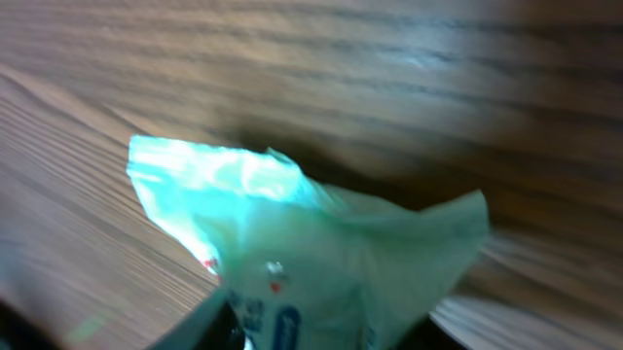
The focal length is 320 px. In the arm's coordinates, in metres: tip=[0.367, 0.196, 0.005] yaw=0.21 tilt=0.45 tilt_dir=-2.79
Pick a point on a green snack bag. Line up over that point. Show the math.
Green snack bag: at (336, 263)
Going straight down, the gripper lands at: (324, 262)
Error right in the picture ~ 0.010 m
Error up in the picture ~ 0.020 m
Picture right, in the arm's axes = (cos(yaw), sin(yaw)) = (cos(0.21), sin(0.21)) = (0.978, 0.208)
Picture up, in the arm's axes = (-sin(yaw), cos(yaw)) = (-0.208, 0.978)
Move = error right * picture right + error up * picture up = 0.010 * (0.978, 0.208) + 0.020 * (-0.208, 0.978) = (0.006, 0.022) m
Goal = tip + move = (0.367, 0.196) + (0.006, 0.022) = (0.373, 0.218) m
Distance to move = sqrt(0.006**2 + 0.022**2) = 0.023 m
Lined up before the move (within 0.02 m)? 0.023 >= 0.02, so no
